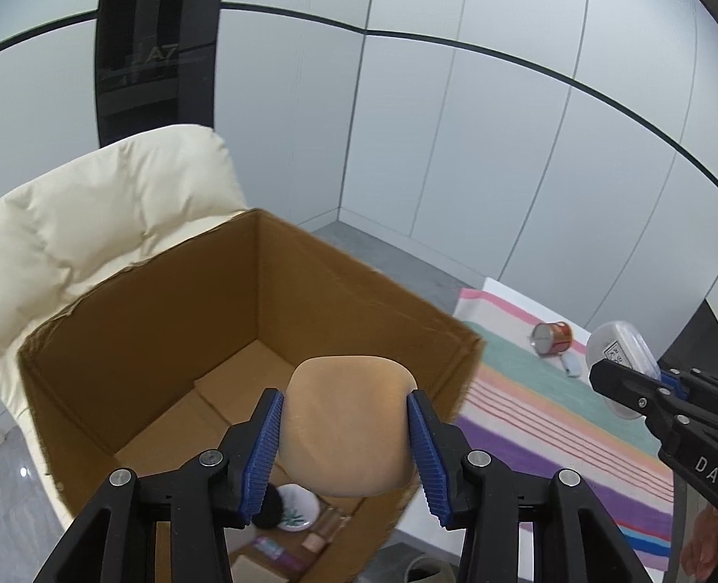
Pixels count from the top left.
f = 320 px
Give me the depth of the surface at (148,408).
300 millimetres
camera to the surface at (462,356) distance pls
267 millimetres
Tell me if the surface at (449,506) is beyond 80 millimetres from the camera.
Nope
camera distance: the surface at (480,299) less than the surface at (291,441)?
Nope
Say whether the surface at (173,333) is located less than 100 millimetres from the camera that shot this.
Nope
